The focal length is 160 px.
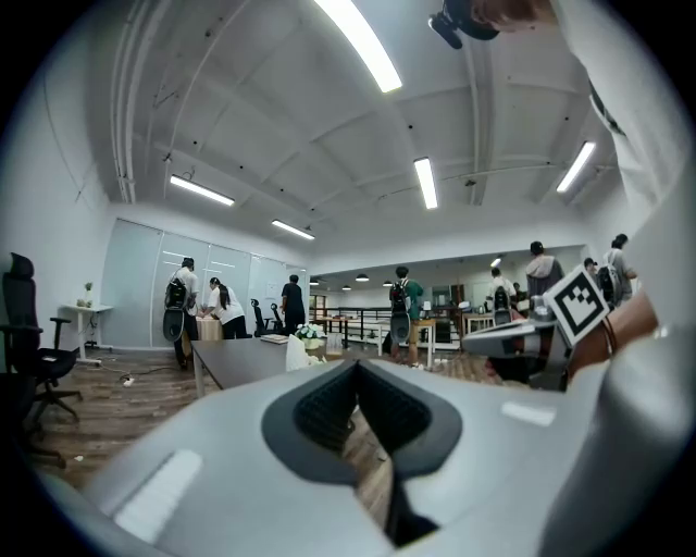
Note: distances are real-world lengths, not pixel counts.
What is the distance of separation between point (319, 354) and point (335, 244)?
15.071ft

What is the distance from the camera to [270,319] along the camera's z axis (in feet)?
11.49

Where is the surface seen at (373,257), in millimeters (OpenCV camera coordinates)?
(617, -566, 4490)

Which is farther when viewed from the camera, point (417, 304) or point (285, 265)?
point (285, 265)

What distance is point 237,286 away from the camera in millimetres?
3525

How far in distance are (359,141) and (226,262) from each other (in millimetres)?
3788

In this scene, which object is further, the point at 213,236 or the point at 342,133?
the point at 213,236

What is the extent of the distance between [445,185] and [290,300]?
13.353ft

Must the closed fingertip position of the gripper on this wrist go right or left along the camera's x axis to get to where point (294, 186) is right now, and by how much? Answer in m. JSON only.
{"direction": "left", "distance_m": 1.325}

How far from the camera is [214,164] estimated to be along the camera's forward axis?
2174mm

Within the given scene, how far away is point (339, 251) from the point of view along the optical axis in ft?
16.88

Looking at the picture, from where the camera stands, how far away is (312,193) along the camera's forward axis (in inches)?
144.94

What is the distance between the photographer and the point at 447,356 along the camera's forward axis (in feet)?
9.01

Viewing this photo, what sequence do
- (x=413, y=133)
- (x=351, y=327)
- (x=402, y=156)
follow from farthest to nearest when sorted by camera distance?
(x=351, y=327) → (x=402, y=156) → (x=413, y=133)

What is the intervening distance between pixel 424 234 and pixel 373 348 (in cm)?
303.7

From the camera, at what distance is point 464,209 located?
133.29 inches

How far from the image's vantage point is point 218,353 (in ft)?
2.48

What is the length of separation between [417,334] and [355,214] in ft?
12.01

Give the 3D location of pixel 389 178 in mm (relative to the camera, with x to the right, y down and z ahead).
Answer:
(837, -2146, 3204)

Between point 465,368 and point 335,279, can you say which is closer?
point 465,368

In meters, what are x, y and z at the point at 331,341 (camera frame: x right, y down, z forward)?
(-0.127, 0.401, 0.995)

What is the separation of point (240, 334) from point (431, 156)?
476.6 centimetres

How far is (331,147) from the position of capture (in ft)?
8.03

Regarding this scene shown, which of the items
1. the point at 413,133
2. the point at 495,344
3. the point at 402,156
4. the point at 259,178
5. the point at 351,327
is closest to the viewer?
the point at 495,344

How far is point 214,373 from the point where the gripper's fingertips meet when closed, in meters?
0.78

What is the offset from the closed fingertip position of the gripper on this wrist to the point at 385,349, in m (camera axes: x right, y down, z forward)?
(0.691, 1.421, 3.049)

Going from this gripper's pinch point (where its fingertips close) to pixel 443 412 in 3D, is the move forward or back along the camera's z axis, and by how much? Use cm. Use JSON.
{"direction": "back", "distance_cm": 6.4}
